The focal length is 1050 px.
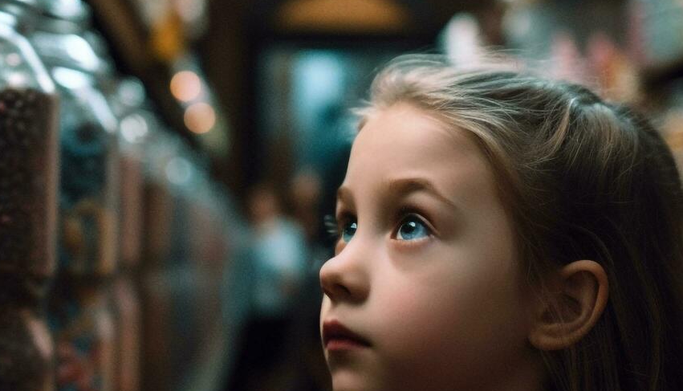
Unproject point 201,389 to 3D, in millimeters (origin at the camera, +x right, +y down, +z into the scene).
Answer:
(-325, 452, 2406)

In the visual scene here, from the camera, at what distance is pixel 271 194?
21.8 feet

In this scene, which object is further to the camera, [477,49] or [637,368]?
[477,49]

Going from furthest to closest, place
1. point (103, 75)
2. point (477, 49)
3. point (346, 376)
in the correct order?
point (103, 75) → point (477, 49) → point (346, 376)

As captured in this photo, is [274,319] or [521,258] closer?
[521,258]

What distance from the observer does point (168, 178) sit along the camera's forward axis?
5.76ft

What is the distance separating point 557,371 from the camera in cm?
73

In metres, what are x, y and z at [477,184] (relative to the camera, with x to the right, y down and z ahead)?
(0.09, -0.01, 0.69)

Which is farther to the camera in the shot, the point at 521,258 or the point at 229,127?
the point at 229,127

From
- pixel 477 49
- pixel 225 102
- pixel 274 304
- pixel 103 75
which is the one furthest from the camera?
pixel 225 102

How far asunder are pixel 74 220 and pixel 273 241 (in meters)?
4.79

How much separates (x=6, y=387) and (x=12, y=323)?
6 cm

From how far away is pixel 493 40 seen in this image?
16.9 ft

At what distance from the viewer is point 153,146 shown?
1.68m

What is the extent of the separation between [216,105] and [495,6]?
186 cm

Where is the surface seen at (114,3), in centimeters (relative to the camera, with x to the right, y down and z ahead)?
(-42, -35, 191)

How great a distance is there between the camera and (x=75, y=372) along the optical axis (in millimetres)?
933

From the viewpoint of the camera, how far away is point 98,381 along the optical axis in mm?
986

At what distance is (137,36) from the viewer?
93.7 inches

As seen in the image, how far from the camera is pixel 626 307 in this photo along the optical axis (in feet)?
2.44

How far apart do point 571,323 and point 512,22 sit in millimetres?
3672

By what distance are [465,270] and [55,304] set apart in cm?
45

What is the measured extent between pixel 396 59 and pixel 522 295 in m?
0.26
